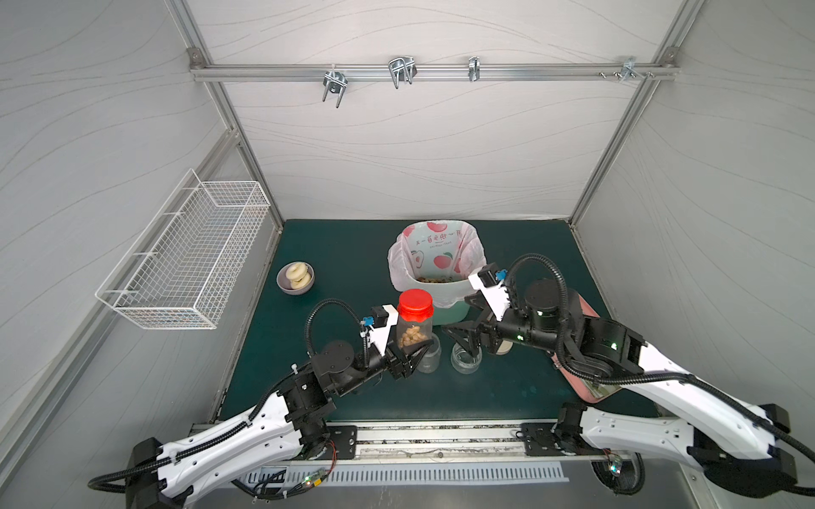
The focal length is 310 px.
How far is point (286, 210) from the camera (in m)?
1.22
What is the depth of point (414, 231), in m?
0.87
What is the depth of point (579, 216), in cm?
123.6
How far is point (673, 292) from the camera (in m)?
0.80
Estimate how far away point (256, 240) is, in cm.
74.8
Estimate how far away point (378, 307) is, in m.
0.59
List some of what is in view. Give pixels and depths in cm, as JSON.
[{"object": "white vent strip", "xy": [507, 473], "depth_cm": 71.4}, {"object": "grey bowl with buns", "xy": [296, 278], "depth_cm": 98.5}]
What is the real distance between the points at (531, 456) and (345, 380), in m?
0.52
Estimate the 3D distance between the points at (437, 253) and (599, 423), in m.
0.55
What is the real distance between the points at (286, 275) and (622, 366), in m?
0.90
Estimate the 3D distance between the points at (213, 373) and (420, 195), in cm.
86.2
